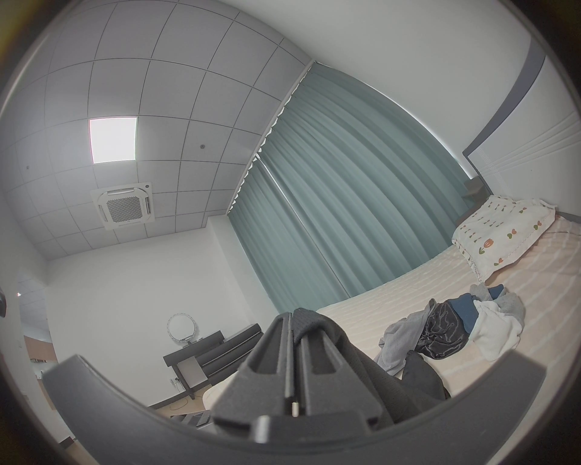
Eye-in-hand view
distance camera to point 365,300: 111 centimetres
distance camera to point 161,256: 250 centimetres
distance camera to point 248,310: 264 centimetres
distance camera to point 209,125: 160 centimetres
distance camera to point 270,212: 243 centimetres
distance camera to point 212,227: 308 centimetres
